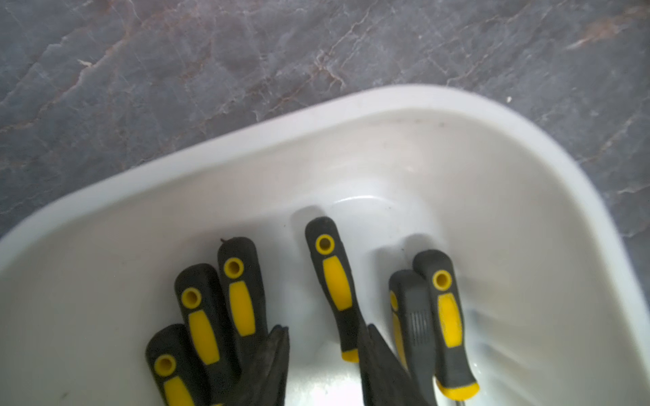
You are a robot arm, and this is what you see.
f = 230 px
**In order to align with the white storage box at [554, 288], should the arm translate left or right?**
right

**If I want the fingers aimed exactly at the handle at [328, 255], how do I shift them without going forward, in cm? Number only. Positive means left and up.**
(-0.2, 2.4)

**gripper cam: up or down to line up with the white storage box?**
up

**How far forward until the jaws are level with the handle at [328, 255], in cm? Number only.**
1.7

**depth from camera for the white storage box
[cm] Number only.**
6.4

